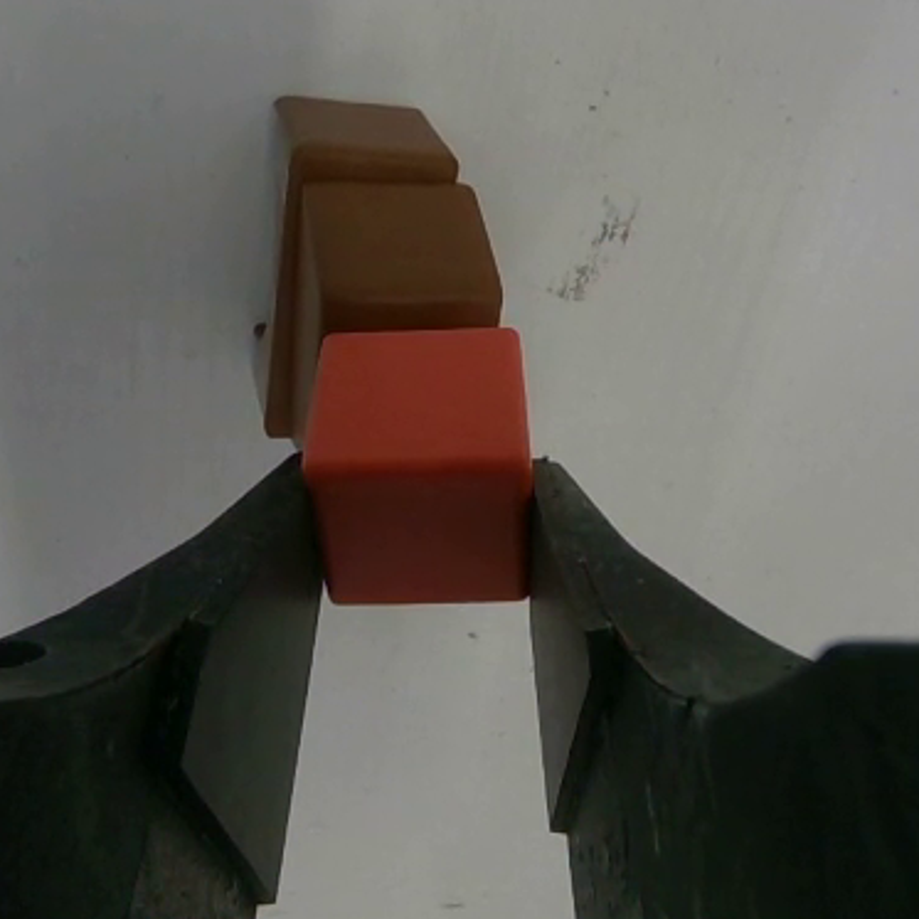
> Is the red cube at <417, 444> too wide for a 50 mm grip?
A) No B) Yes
A) No
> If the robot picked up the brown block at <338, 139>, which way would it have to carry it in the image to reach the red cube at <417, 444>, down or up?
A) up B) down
B) down
